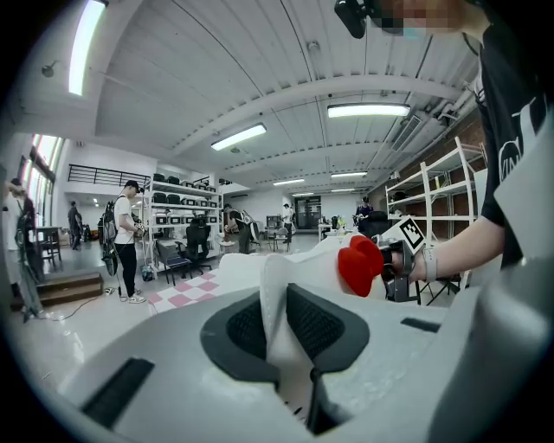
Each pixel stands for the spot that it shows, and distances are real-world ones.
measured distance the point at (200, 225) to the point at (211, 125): 6.2 feet
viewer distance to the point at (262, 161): 12.5 feet
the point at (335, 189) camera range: 16.0 feet
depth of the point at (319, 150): 10.4 feet
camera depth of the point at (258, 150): 10.6 feet
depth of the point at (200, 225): 7.4 feet
